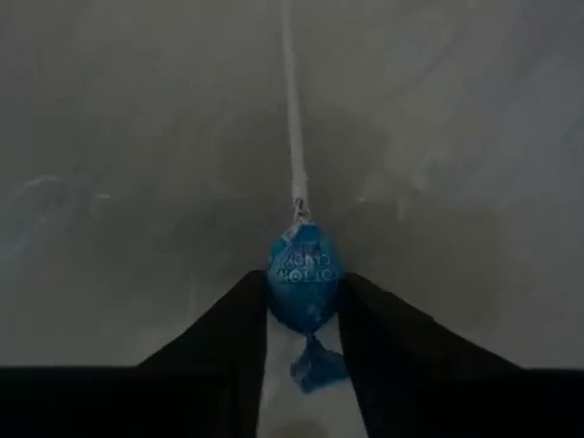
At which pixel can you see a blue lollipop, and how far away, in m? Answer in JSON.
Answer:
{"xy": [304, 279], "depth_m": 0.088}

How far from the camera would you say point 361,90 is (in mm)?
99

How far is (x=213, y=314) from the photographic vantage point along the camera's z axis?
7.6 centimetres

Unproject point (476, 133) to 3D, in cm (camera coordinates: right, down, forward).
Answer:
(4.6, -2.2, 10.2)

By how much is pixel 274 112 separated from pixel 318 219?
29 millimetres

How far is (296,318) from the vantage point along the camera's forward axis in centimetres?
9.0

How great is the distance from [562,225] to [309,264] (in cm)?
6.9

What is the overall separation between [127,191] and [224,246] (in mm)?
29

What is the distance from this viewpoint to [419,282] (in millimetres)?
107

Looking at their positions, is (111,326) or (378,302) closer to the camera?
(378,302)

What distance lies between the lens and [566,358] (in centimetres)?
11.1

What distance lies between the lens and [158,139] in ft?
0.326

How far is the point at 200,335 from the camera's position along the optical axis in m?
0.067

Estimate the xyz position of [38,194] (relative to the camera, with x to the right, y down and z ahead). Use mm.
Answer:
(-67, -7, 100)

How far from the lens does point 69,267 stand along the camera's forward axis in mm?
103

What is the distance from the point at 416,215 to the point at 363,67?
40 mm
